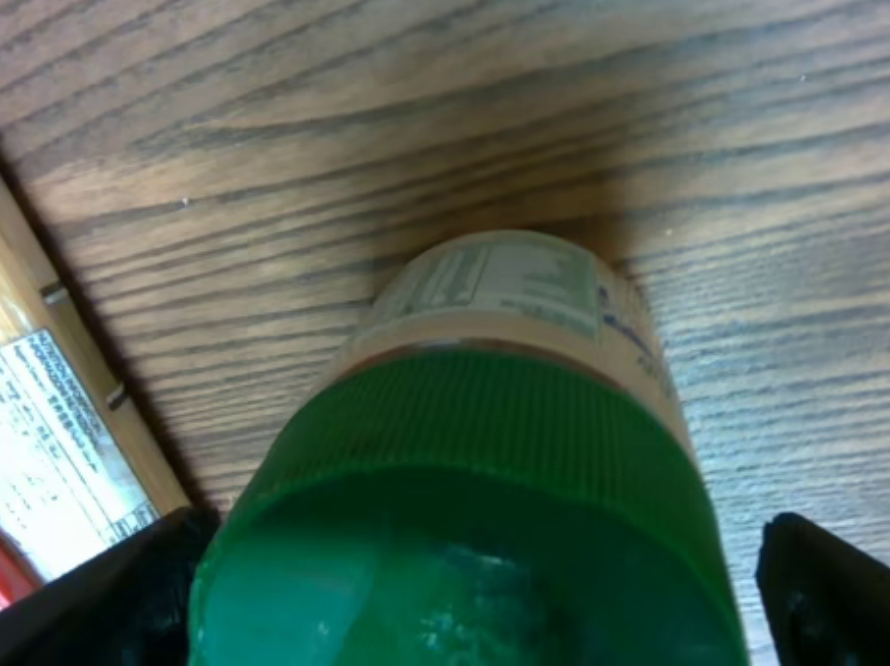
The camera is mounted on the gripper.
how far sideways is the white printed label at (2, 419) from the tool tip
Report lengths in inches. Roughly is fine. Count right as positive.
-4
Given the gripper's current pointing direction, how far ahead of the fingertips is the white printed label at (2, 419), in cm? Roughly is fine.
4
